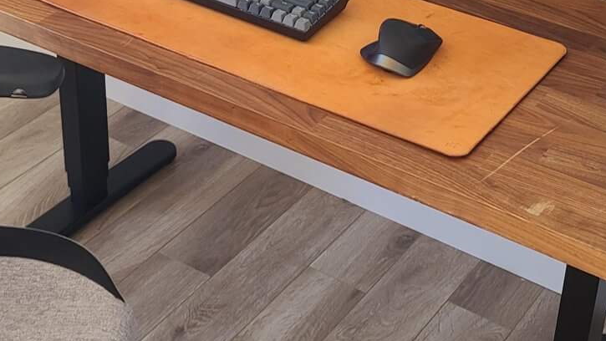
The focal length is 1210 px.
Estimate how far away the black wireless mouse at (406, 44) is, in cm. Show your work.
Endpoints: (420, 24), (385, 72)
Real size ≈ 7.3 cm
Size in the image = √((420 − 385)² + (72 − 24)²) = 59 px
Depth = focal length × real size ÷ size in the image = 1210 × 7.3 ÷ 59 = 149.7 cm
